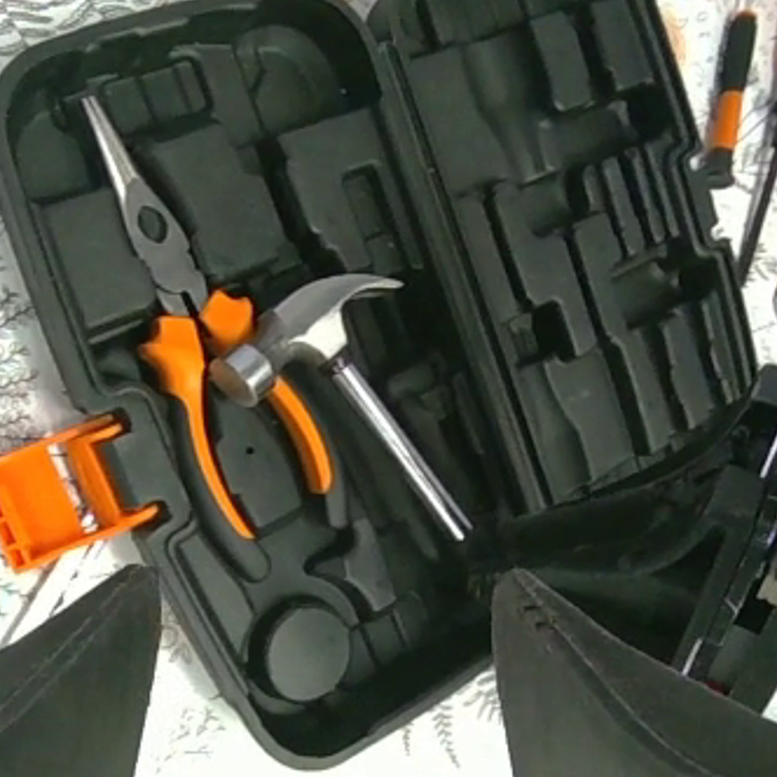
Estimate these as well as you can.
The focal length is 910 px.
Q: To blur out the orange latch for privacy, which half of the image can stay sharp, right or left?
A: right
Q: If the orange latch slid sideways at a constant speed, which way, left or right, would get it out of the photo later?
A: right
